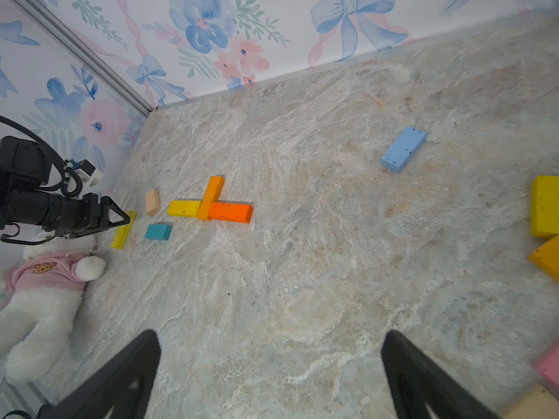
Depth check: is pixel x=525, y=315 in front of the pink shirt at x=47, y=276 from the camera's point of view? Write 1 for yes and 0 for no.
1
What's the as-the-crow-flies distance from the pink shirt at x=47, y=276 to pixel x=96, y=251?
about 105 mm
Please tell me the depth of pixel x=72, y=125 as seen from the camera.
about 634 mm
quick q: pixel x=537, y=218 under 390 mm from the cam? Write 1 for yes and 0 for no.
1
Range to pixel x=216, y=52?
about 551 mm
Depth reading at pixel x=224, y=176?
about 491 mm
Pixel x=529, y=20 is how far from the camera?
about 358 mm
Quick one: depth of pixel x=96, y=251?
about 574 mm
